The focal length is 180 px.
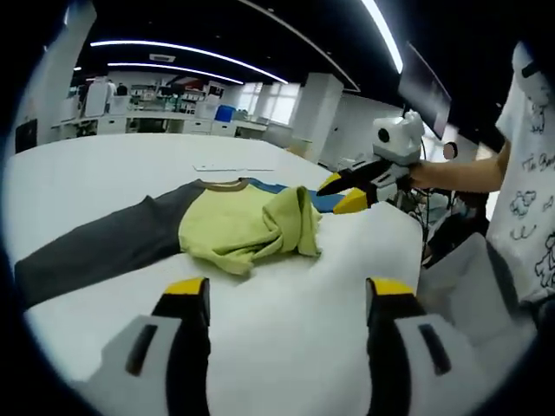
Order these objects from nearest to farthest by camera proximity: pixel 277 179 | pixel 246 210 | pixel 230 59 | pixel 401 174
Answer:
pixel 401 174 < pixel 246 210 < pixel 277 179 < pixel 230 59

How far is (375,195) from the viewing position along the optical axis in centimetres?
24.0

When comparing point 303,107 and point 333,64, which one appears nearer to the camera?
point 333,64

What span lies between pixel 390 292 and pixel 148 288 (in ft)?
0.72

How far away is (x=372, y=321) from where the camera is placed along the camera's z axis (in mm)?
74

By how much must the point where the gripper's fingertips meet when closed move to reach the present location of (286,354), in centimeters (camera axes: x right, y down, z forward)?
(0.3, 9.4, 0.8)

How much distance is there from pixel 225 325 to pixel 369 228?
431 mm

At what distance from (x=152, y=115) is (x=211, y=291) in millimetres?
2545

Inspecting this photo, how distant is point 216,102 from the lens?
217.2 centimetres

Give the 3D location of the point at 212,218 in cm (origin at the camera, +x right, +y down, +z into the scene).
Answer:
(-12.1, 2.4, 28.6)

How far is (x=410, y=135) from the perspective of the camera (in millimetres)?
214

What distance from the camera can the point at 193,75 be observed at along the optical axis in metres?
4.72

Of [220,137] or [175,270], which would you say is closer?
[175,270]

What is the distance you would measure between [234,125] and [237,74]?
478.0cm

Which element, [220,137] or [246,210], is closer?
[246,210]

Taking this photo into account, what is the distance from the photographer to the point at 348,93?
4.70 m

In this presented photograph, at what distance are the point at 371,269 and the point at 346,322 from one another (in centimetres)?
14.4

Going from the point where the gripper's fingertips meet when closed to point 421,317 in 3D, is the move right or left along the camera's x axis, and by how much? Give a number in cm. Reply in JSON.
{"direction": "right", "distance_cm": 6.5}

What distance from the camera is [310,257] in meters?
0.28

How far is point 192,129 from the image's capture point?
2004mm

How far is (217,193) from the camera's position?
14.52 inches

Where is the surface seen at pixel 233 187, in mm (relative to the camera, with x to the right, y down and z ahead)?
(-121, -38, 412)

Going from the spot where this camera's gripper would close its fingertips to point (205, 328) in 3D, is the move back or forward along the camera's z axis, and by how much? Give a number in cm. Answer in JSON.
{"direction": "back", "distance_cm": 5.1}

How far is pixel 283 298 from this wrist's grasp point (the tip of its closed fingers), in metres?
0.10

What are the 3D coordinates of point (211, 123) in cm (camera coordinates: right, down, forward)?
(-100.2, -108.0, 214.6)

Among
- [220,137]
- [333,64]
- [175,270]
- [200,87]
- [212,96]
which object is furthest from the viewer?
[200,87]

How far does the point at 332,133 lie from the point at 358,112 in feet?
3.48
